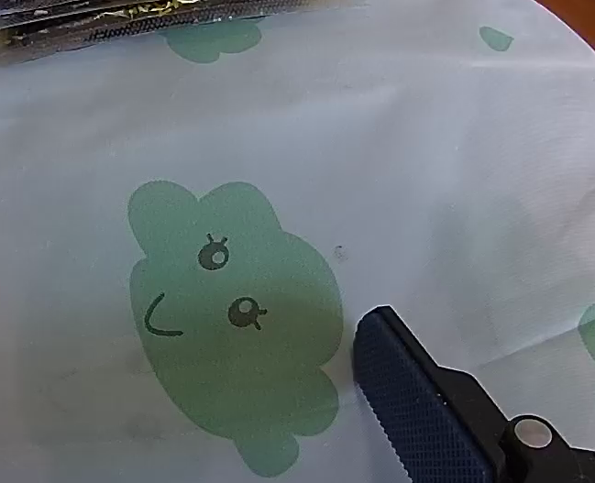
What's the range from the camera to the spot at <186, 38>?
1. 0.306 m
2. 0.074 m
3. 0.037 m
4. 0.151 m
4
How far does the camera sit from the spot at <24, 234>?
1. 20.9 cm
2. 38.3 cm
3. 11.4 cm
3
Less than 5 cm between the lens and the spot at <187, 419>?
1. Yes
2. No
2
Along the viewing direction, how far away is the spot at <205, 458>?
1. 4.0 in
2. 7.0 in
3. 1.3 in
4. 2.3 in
1
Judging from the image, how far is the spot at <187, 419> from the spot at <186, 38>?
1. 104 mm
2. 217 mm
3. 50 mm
1
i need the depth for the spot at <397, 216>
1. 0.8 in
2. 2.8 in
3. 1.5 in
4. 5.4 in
4
